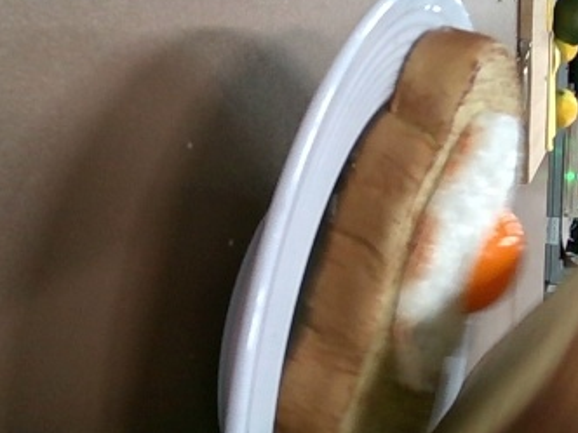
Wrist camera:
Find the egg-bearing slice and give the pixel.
<389, 239>
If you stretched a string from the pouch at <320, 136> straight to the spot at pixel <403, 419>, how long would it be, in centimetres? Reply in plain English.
I don't see the pouch anywhere in the frame.
